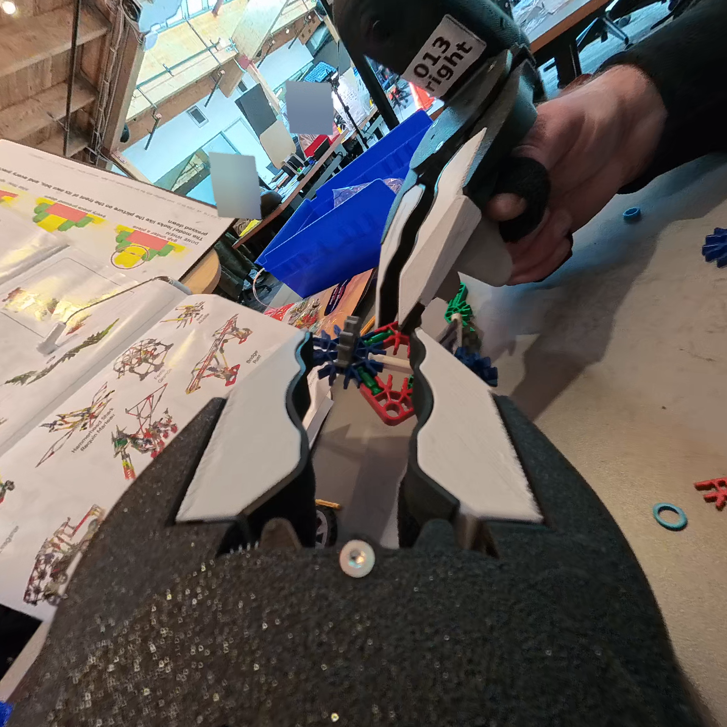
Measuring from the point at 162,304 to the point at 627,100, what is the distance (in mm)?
323

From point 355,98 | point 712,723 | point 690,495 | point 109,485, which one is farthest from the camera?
point 355,98

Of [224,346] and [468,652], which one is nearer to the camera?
[468,652]

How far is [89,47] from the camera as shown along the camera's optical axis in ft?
12.722

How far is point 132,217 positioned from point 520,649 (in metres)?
0.397

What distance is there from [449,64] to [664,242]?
17.6 cm

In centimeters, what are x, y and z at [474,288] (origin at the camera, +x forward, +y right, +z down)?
(28.9, 10.5, -7.1)

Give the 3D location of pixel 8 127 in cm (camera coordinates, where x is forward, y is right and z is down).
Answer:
(369.6, -430.2, -285.6)

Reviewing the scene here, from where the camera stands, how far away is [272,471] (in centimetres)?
7.0

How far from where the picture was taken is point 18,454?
160 mm

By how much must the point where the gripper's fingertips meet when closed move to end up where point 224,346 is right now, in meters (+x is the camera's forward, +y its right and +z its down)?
(0.041, -0.088, 0.005)

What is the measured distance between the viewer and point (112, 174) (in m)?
0.318

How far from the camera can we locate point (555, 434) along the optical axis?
16.9cm

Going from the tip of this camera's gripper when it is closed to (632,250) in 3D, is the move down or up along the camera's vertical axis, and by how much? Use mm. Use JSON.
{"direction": "up", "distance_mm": 62}

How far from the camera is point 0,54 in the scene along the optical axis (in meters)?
3.012

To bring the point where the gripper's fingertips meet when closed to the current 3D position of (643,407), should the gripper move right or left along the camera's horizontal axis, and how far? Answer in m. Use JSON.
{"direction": "right", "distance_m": 0.140}

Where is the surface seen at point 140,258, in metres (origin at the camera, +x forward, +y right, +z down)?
(0.273, -0.199, -0.094)

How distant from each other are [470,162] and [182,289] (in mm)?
231

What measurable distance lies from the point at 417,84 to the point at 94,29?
585.0cm

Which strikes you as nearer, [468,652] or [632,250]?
[468,652]

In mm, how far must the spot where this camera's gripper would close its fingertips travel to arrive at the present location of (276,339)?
73

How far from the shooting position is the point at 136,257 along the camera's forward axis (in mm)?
273

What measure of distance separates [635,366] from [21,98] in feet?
21.433

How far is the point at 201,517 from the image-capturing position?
0.061 metres

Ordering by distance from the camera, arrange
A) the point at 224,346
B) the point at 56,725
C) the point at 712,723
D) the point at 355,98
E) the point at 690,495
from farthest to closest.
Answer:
the point at 355,98 → the point at 224,346 → the point at 690,495 → the point at 712,723 → the point at 56,725

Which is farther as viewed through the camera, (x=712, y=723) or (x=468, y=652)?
(x=712, y=723)

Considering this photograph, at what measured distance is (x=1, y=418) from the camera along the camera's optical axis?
17.6 cm
